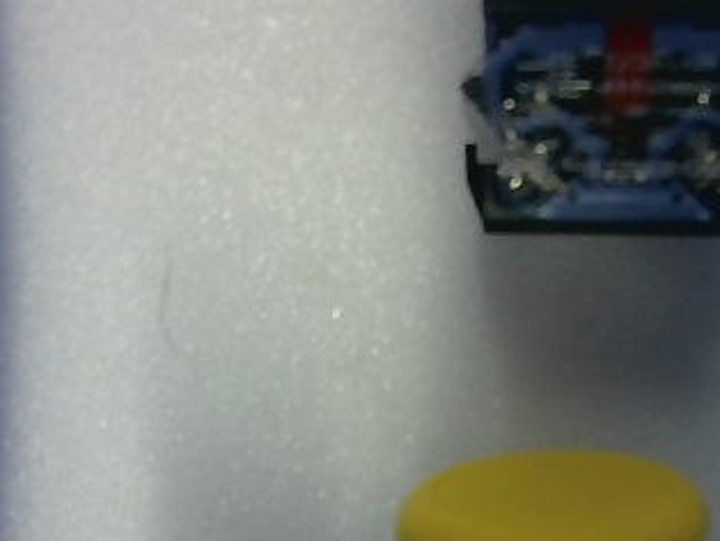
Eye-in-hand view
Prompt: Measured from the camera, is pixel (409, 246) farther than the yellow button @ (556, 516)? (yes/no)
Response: yes

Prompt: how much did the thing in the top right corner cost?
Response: i can't tell what it cost from a photo.

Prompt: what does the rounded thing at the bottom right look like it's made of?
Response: probably plastic

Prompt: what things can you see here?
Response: a rounded yellow object, part of a dark blue and black item with a red stripe, and a pale speckled surface.

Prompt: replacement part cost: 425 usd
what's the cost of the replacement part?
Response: 425 usd

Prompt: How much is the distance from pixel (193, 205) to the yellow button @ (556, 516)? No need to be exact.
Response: 3 inches

